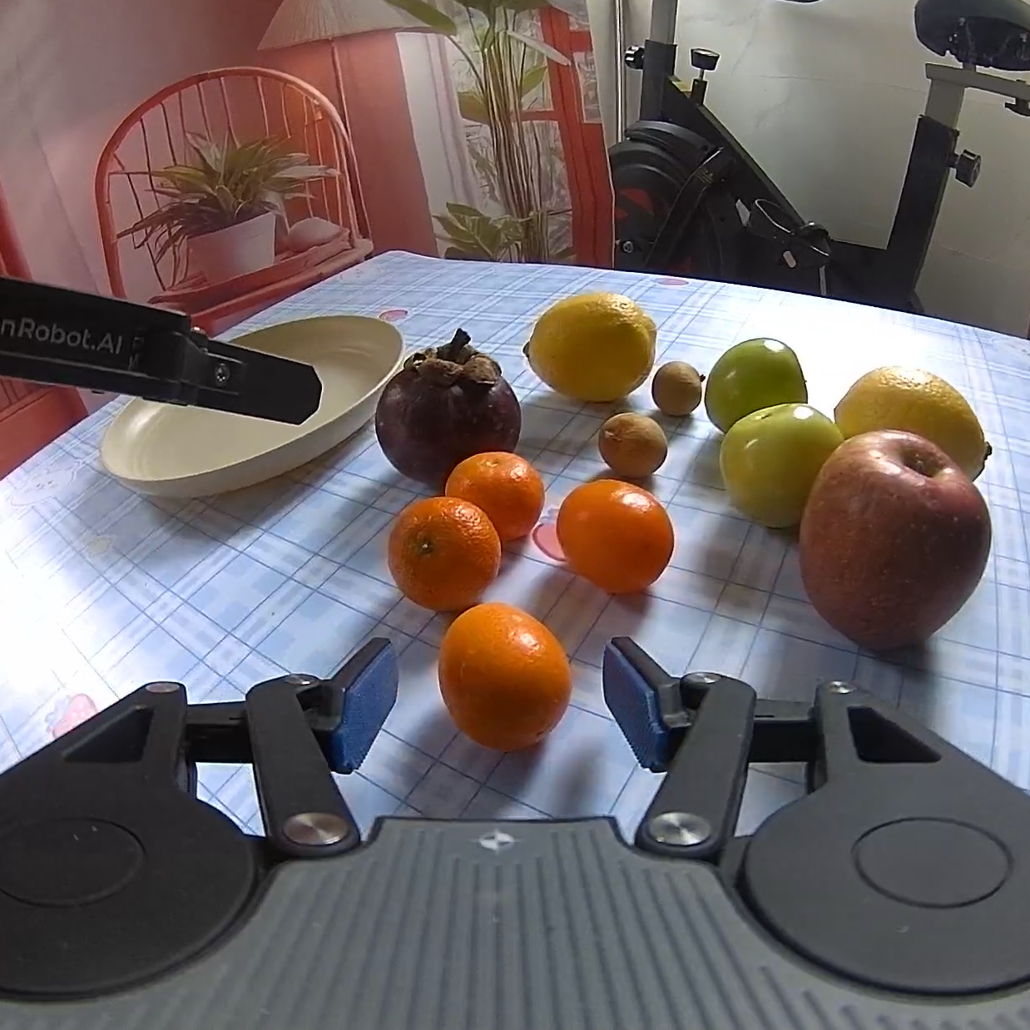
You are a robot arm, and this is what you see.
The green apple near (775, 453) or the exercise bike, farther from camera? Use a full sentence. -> Depth comparison of the green apple near (775, 453) and the exercise bike: the farther is the exercise bike.
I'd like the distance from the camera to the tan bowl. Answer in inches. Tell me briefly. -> The tan bowl sits 12.2 inches from the camera.
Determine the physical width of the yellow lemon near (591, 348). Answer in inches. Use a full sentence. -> To fit around the yellow lemon near (591, 348), the fingers should spread 2.3 inches.
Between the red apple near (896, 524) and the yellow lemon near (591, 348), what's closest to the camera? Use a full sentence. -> The red apple near (896, 524) and the yellow lemon near (591, 348) differ in depth, and the closer of them is the red apple.
